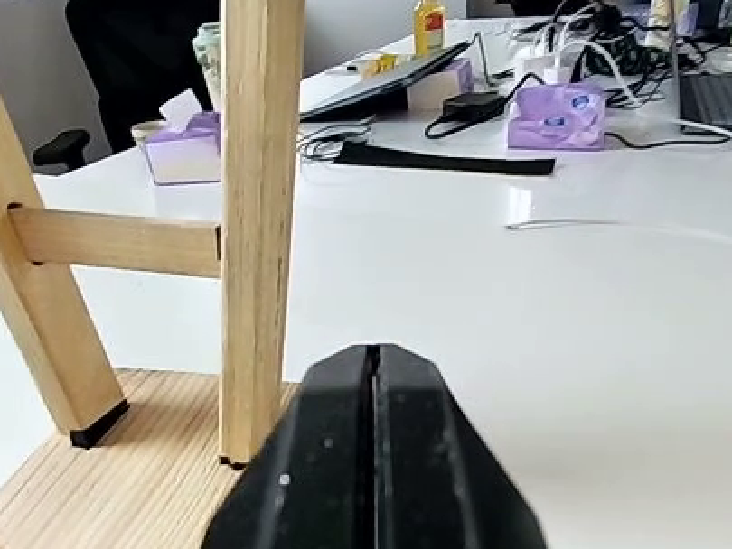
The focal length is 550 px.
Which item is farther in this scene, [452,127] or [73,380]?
[452,127]

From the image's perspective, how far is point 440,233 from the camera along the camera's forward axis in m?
0.545

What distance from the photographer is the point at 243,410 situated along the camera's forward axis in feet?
0.789

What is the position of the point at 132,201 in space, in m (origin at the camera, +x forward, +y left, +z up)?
(0.704, 0.286, 0.088)

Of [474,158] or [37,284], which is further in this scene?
[474,158]

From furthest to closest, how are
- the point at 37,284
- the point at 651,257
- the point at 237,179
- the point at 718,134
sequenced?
the point at 718,134 → the point at 651,257 → the point at 37,284 → the point at 237,179

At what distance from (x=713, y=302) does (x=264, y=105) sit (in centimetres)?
36.7

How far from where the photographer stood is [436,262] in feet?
1.614

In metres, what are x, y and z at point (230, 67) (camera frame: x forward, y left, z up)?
(0.187, 0.043, 0.066)

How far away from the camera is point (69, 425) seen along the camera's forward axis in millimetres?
283

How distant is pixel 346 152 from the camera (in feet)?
2.582

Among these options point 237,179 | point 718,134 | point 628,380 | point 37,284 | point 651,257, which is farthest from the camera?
point 718,134

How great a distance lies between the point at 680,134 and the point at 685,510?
2.060 ft

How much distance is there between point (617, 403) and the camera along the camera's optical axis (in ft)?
1.043

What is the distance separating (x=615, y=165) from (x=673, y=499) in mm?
496

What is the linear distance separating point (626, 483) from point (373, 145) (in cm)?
63.1

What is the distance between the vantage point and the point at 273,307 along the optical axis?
22.5 centimetres

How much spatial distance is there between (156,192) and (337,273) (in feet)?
1.146

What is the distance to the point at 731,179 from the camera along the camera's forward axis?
59.3 centimetres

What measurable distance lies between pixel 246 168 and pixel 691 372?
0.298m

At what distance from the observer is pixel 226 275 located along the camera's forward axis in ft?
0.723

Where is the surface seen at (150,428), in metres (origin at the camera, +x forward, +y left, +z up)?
(0.294, 0.115, -0.083)

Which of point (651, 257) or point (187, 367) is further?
point (651, 257)
